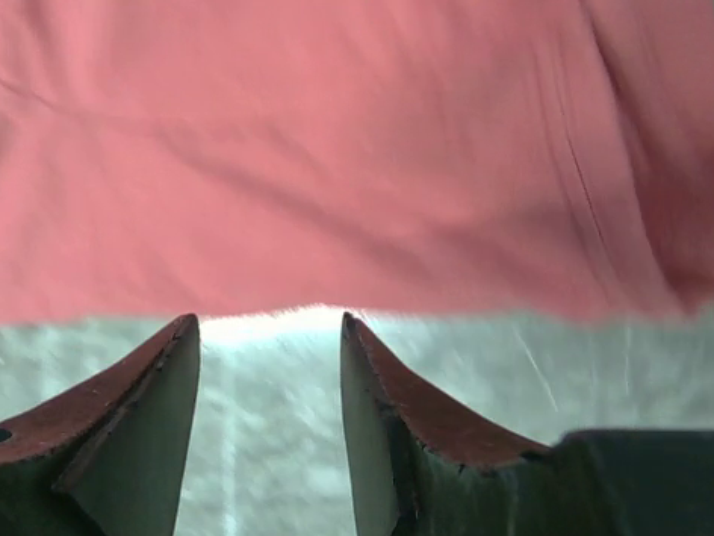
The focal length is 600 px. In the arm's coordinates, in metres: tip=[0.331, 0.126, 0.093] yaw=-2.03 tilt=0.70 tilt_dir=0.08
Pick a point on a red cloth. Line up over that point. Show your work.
Red cloth: pixel (73, 105)
Where the gripper would land: (360, 252)
Offset right in the image ≈ -0.125 m
Offset up in the image ≈ 0.050 m
Image right, in the arm's axes = (cos(yaw), sin(yaw)) = (cos(-2.03), sin(-2.03)) = (-0.443, -0.896)
Image up, in the arm's axes = (-sin(yaw), cos(yaw)) = (0.896, -0.443)
Move = offset right × image right + offset up × image up = -0.125 × (-0.443, -0.896) + 0.050 × (0.896, -0.443) = (0.100, 0.090) m
Goal = tip + move = (0.331, 0.126) + (0.100, 0.090) = (0.431, 0.216) m
Length of the move = √(0.100² + 0.090²) = 0.135 m
Lined up before the move (within 0.02 m)? 0.135 ≥ 0.02, so no
